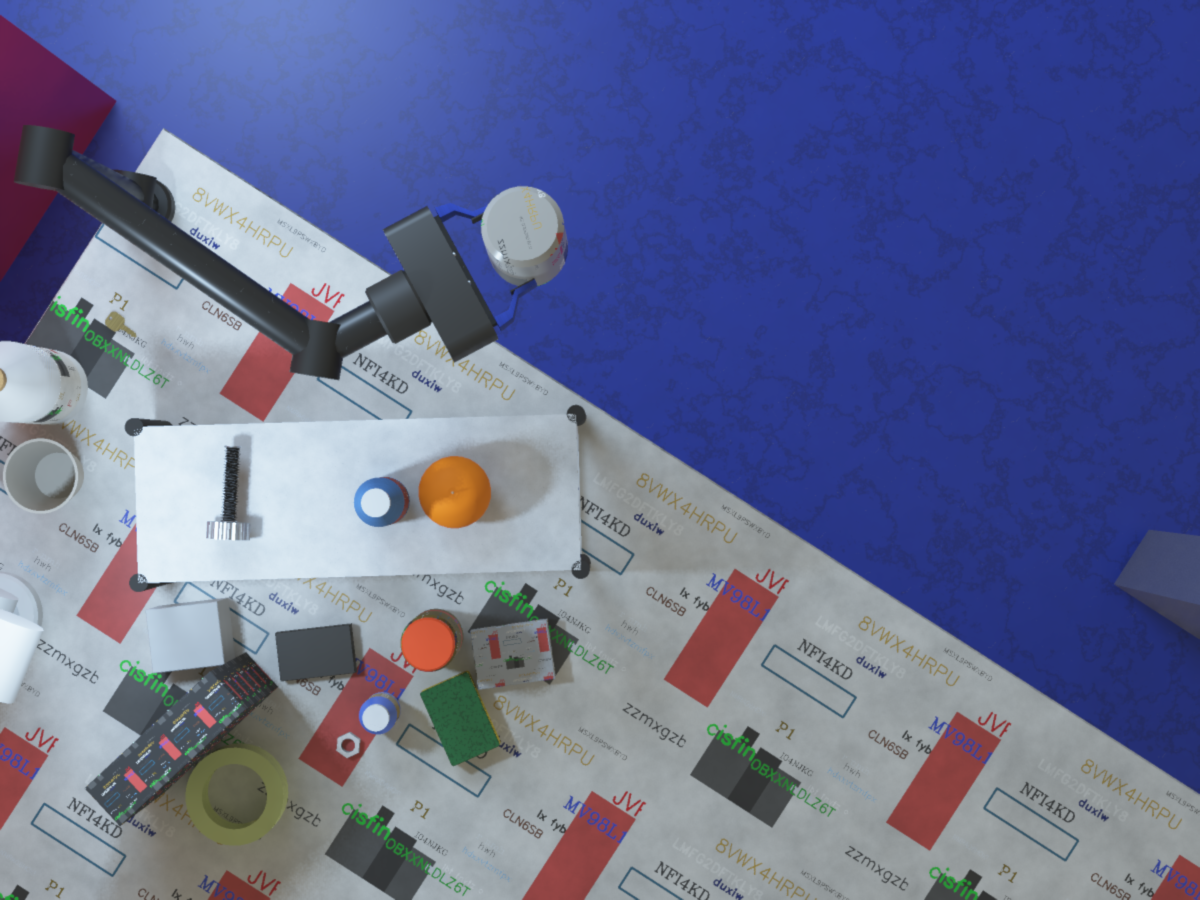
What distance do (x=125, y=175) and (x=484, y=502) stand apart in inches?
22.27

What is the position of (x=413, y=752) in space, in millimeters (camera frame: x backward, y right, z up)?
(-3117, -220, -357)

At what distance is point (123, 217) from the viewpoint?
2.648 meters

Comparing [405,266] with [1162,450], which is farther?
[1162,450]

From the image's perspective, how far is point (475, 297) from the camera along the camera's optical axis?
271.9 centimetres

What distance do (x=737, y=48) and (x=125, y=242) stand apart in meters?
1.207

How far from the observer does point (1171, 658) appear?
397.4 centimetres

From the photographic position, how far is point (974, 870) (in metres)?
3.115

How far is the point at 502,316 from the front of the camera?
8.953 feet

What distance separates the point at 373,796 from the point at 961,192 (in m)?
1.426

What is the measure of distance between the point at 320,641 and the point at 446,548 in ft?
0.874

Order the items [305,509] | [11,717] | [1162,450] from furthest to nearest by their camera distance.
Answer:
[1162,450], [11,717], [305,509]

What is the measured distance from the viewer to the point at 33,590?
3.105 metres

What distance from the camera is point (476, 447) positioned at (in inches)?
114.60

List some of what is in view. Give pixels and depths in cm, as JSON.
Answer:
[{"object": "nut", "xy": [341, 748], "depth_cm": 310.3}, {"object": "cup", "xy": [42, 476], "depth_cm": 311.5}]

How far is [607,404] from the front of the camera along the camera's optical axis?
3.977 meters

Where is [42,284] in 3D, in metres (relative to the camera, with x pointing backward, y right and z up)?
(-3.978, -0.840, 0.249)
